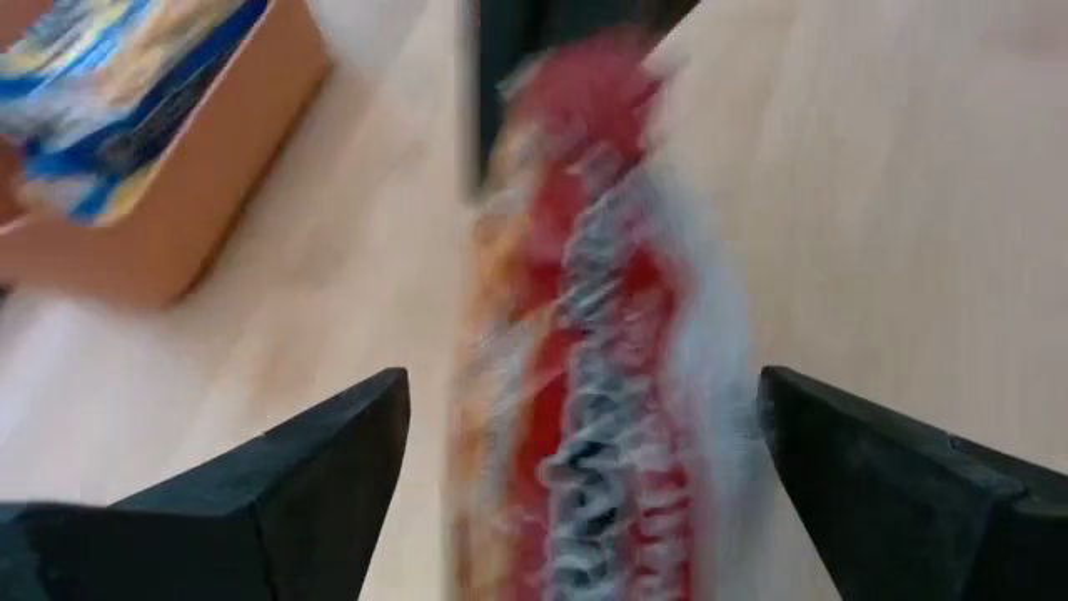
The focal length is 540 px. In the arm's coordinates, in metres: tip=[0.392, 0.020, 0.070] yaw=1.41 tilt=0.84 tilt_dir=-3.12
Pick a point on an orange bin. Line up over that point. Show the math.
Orange bin: pixel (127, 264)
Going straight down, the gripper lands at: (587, 399)
Offset right in the picture ≈ -0.189 m
Offset up in the picture ≈ 0.082 m
Picture right, in the arm's axes = (cos(yaw), sin(yaw)) = (cos(1.41), sin(1.41)) = (0.160, 0.987)
Picture up, in the arm's axes = (-sin(yaw), cos(yaw)) = (-0.987, 0.160)
Move = offset right * picture right + offset up * picture up = -0.189 * (0.160, 0.987) + 0.082 * (-0.987, 0.160) = (-0.111, -0.173) m
Goal = tip + move = (0.392, 0.020) + (-0.111, -0.173) = (0.281, -0.153) m
Length of the move = sqrt((-0.111)^2 + (-0.173)^2) = 0.206 m
Lined up before the move (within 0.02 m)? 0.206 >= 0.02, so no
